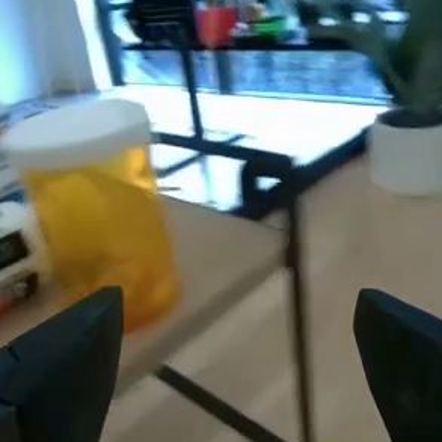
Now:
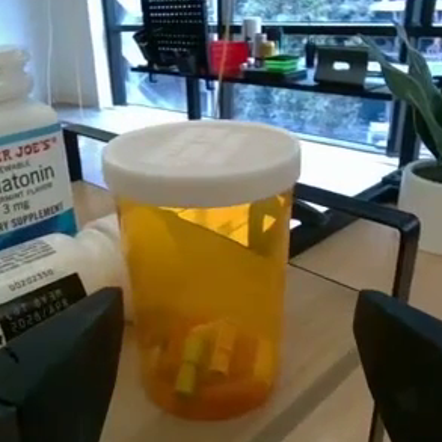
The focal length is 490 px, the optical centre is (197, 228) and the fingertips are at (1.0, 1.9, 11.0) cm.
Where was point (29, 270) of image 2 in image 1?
out of view
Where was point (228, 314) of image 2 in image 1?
[129, 250]
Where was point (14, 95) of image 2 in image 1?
out of view
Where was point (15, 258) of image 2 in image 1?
out of view
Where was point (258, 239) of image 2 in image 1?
[135, 185]
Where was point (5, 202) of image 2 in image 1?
out of view
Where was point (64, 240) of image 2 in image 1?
[11, 206]
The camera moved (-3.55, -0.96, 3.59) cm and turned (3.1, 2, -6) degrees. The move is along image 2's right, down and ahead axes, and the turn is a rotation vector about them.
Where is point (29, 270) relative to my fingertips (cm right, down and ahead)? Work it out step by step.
In image 1: out of view, so can't triangulate
Depth ~ 13.0 cm
Right of the camera = (x - centre x) * depth / focal length = (29 - 197) * 13.0 / 490 = -4.5 cm
Down from the camera = (y - centre y) * depth / focal length = (270 - 228) * 13.0 / 490 = 1.1 cm
From the fingertips = (right, down, depth) - fingertips = (-4.5, 1.1, 13.0) - (1.0, 1.9, 11.0) = (-5.5, -0.8, 2.0) cm
If I closed now, would that point be between the fingertips? no
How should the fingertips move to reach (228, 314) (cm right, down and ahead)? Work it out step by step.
In image 1: (129, 250)
Lens distortion: small
Without the rotation = (129, 250) rotated by (-3.1, -2, 6) degrees = (108, 269)
Shift in x = 108 - 228 = -120 px
Pixels from centre = 108 - 197 = -89 px
Depth = (focal length * move right - pixels from centre * move ahead) / shift = (490 * (-3.55) - (-89) * 3.59) / (-120) = (-1739.5 - (-319.51)) / (-120) = -1419.99 / (-120) = 11.8 cm
Right of the camera = (x - centre x) * depth / focal length = (228 - 197) * 11.8 / 490 = 0.7 cm
Down from the camera = (y - centre y) * depth / focal length = (314 - 228) * 11.8 / 490 = 2.1 cm
From the fingertips = (right, down, depth) - fingertips = (0.7, 2.1, 11.8) - (1.0, 1.9, 11.0) = (-0.3, 0.2, 0.8) cm
If I closed now, would that point be between the fingertips? maybe
